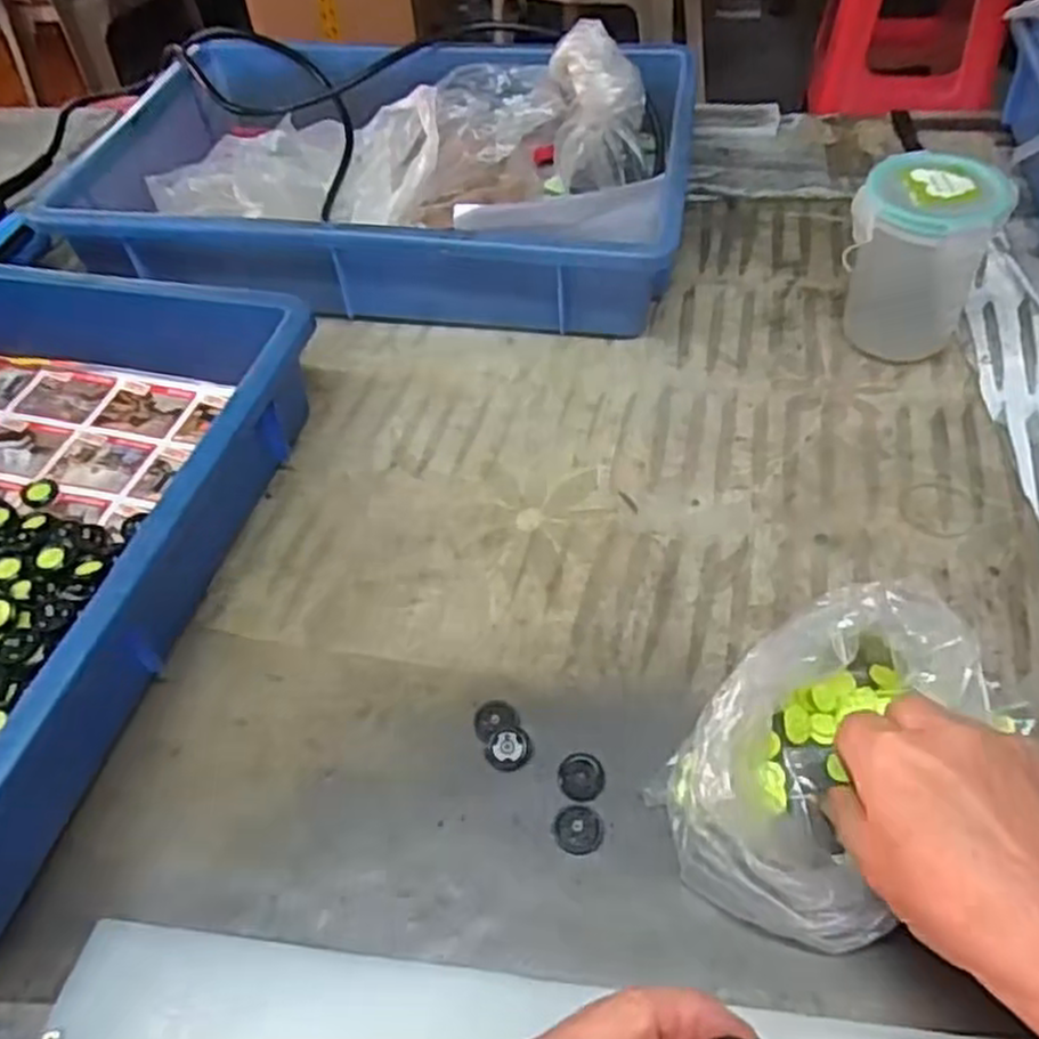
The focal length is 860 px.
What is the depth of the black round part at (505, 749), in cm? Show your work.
Opposite edges: (483, 749), (533, 749)
Actual size ≈ 2.2 cm
Size in the image = 533 − 483 = 50 px
Depth = focal length × actual size ÷ size in the image = 860 × 2.2 ÷ 50 = 37.8 cm
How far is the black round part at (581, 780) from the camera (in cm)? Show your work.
Opposite edges: (581, 752), (581, 802)
Actual size ≈ 2.2 cm
Size in the image = 802 − 752 = 50 px
Depth = focal length × actual size ÷ size in the image = 860 × 2.2 ÷ 50 = 37.8 cm
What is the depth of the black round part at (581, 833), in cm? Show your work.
Opposite edges: (552, 830), (604, 830)
Actual size ≈ 2.2 cm
Size in the image = 604 − 552 = 52 px
Depth = focal length × actual size ÷ size in the image = 860 × 2.2 ÷ 52 = 36.4 cm
